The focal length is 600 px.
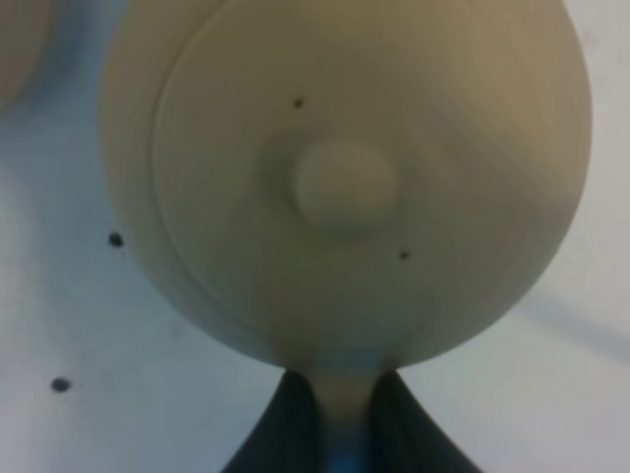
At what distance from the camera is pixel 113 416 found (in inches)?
9.32

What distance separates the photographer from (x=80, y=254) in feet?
0.66

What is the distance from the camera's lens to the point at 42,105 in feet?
0.58

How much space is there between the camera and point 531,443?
220mm

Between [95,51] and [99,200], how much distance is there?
0.153 feet

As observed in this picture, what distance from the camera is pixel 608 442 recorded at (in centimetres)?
21.4

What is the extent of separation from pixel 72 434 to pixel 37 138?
12.8 cm

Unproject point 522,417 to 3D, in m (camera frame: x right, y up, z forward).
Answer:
(0.074, -0.065, 0.214)

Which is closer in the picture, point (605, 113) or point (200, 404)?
point (605, 113)

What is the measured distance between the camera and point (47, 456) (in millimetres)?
255

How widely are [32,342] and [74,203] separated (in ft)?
0.21

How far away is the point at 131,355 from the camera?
22.0cm

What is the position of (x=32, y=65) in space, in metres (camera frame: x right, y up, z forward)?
(-0.078, 0.047, 0.167)

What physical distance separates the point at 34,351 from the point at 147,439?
5.6cm

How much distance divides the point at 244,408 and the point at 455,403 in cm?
7.8

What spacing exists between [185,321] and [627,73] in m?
0.16

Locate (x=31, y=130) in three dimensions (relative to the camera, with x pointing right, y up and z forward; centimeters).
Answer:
(-8.5, 3.1, 18.2)

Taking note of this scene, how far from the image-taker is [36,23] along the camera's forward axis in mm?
159

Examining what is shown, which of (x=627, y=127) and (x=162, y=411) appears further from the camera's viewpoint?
(x=162, y=411)

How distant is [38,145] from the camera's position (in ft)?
0.60
